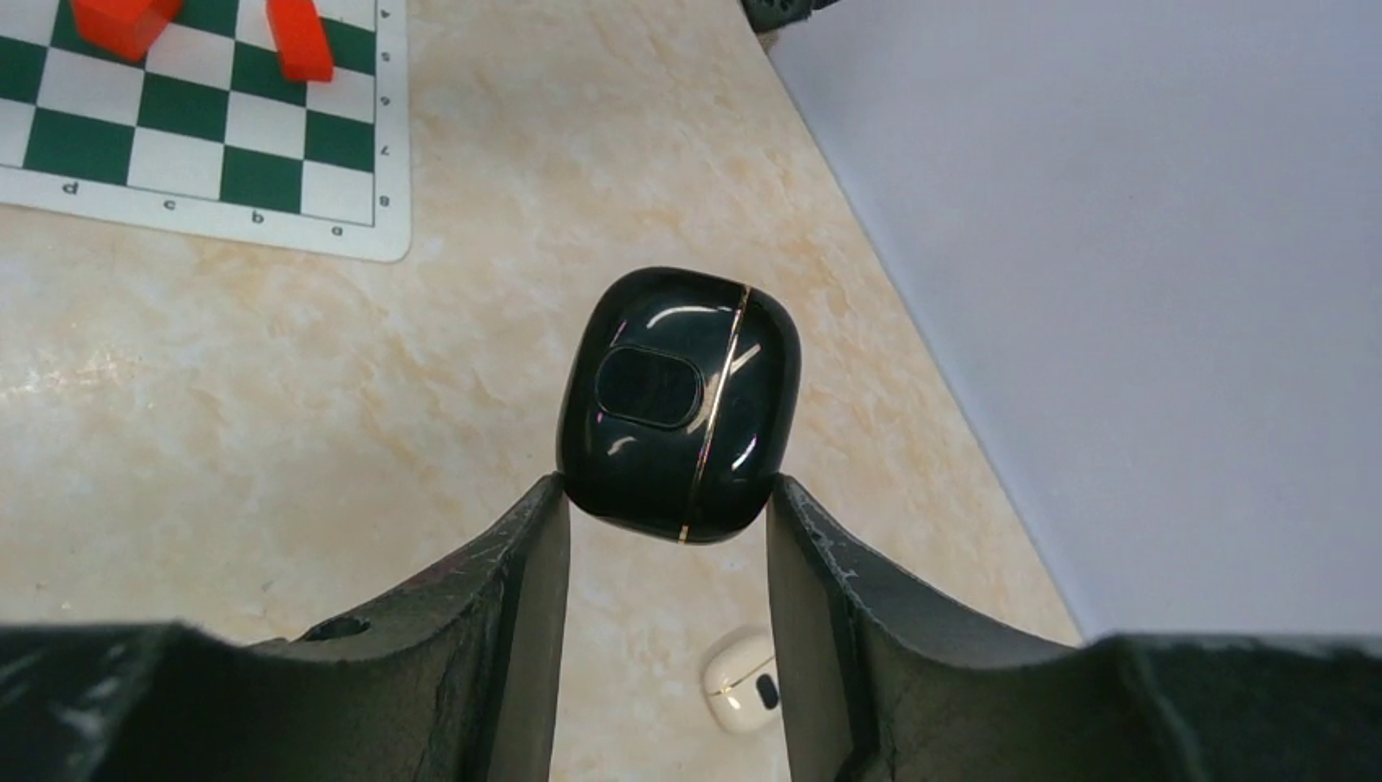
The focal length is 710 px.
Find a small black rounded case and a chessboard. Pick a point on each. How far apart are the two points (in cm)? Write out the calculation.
Small black rounded case: at (678, 406), depth ≈ 13.0 cm
Chessboard: at (175, 142), depth ≈ 35.7 cm
Offset in the image plane ≈ 29.4 cm
Depth offset = 35.7 - 13.0 = 22.7 cm
Distance = sqrt(offset in the image plane^2 + depth offset^2) = sqrt(29.4^2 + 22.7^2) = 37.1 cm
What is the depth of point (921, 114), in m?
0.61
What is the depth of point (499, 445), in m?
0.39
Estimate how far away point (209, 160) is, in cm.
36.3
